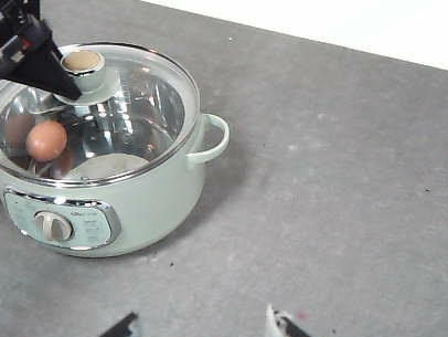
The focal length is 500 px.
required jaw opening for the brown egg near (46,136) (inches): 1.9
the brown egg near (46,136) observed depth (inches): 23.0
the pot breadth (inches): 9.2
